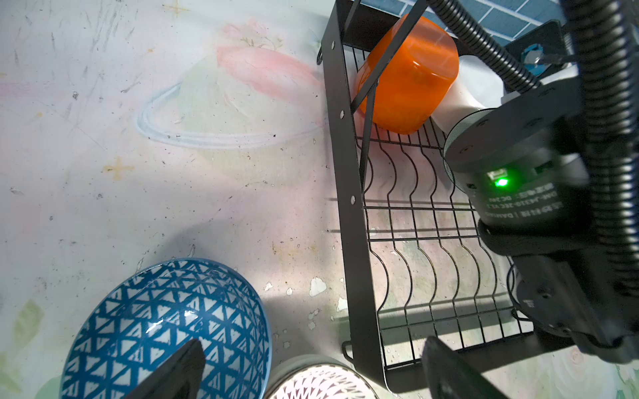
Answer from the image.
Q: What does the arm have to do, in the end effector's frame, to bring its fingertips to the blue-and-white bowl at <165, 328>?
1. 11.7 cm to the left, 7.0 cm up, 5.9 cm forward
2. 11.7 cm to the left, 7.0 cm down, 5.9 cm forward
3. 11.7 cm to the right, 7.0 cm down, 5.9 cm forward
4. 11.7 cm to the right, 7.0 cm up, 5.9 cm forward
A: 2.
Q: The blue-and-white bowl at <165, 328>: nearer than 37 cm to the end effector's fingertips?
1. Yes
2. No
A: 1.
